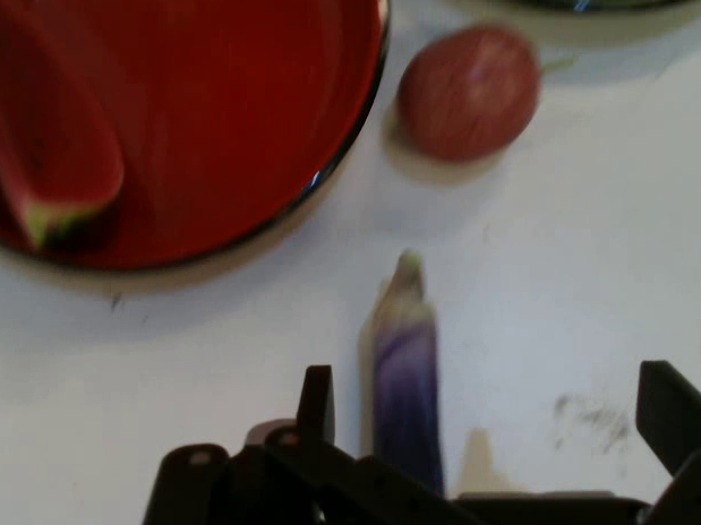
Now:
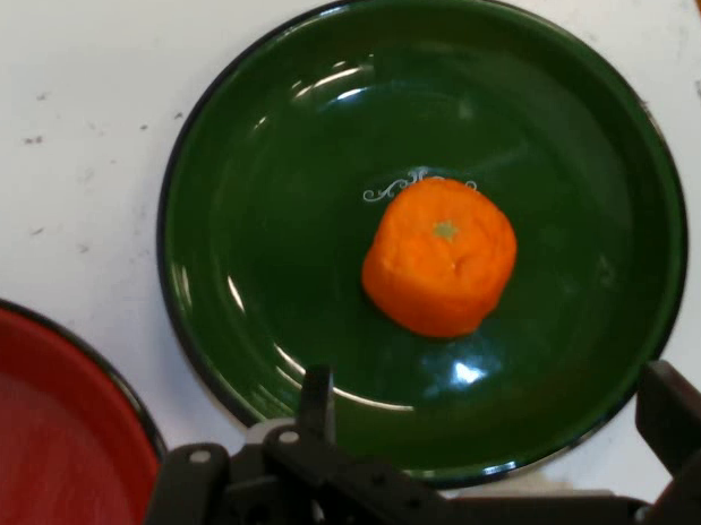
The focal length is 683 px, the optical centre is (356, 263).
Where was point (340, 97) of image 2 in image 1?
out of view
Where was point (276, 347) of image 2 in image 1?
out of view
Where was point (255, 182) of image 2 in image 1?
out of view
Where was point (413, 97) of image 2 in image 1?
out of view
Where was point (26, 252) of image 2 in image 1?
out of view
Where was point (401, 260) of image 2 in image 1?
out of view
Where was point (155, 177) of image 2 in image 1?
out of view
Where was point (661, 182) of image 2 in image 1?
out of view
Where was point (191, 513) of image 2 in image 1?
on the gripper
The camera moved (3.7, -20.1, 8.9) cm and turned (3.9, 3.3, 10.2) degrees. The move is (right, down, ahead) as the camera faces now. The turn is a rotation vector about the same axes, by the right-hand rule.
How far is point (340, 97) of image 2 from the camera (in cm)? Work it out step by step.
In image 1: out of view, so can't triangulate
Depth ≈ 34.1 cm
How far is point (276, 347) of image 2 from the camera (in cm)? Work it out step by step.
In image 1: out of view, so can't triangulate
Depth ≈ 30.5 cm
